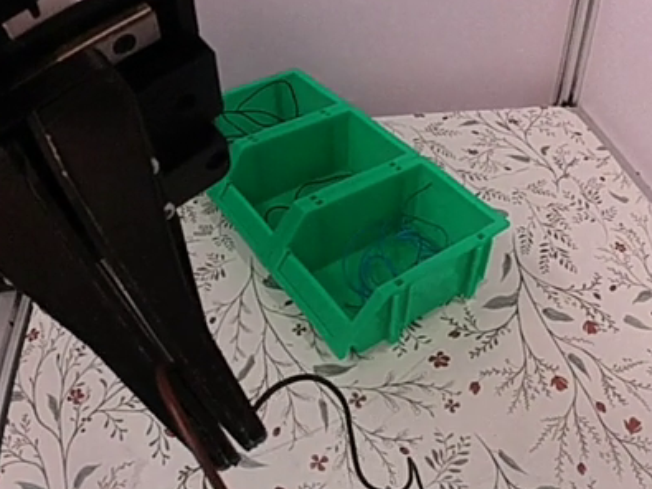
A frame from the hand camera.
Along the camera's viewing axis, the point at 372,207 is 0.528 metres out.
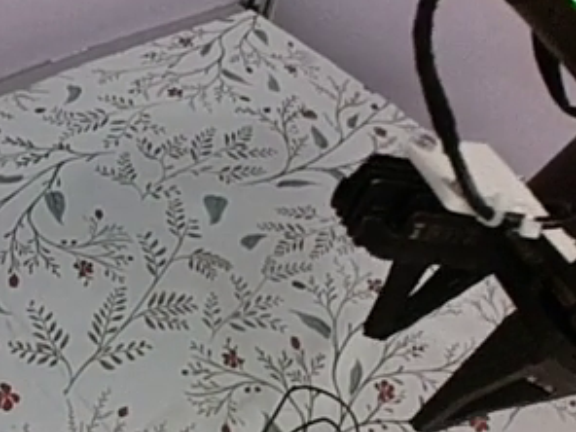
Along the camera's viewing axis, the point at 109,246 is 0.439 metres out.
